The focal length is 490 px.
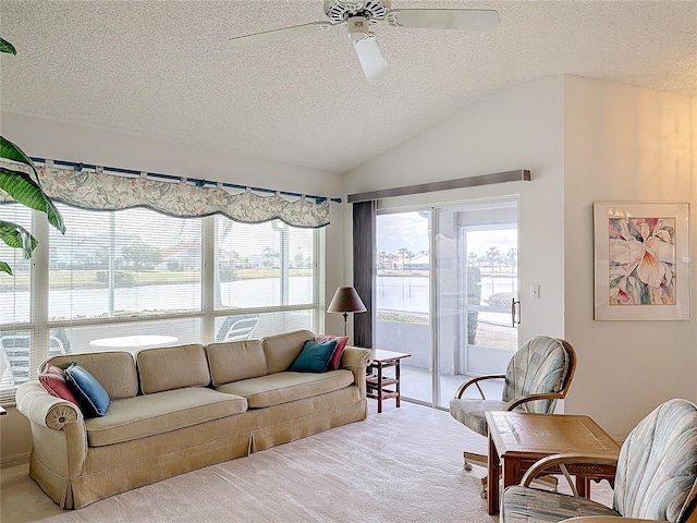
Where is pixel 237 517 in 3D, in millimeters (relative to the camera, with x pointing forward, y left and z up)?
(2855, 647, -1494)

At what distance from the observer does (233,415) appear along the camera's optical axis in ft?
12.2

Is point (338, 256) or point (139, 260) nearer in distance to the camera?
point (139, 260)

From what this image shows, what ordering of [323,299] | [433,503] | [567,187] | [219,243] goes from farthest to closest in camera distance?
[323,299]
[219,243]
[567,187]
[433,503]

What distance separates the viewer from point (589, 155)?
13.4 ft

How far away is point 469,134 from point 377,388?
8.81 ft

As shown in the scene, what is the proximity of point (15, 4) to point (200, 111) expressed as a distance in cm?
156

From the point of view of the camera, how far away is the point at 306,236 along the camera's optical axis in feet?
18.9

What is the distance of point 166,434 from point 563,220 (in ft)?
11.4

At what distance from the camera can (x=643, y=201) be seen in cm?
409

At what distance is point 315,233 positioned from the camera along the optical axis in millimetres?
5832

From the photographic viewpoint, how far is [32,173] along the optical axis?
3.69 m

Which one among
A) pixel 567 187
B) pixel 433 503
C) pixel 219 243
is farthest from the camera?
pixel 219 243

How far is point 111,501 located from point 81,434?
1.58ft

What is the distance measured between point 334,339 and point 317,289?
1.15m

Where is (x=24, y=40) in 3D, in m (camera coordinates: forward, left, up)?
(2.98, 1.98, 1.35)

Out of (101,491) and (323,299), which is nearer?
(101,491)

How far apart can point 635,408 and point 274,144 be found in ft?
13.3

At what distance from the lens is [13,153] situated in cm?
206

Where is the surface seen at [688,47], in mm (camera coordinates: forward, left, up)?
(3453, -2408, 1514)

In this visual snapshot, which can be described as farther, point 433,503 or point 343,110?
point 343,110

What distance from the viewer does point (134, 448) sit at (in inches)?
125

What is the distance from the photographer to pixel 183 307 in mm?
4652
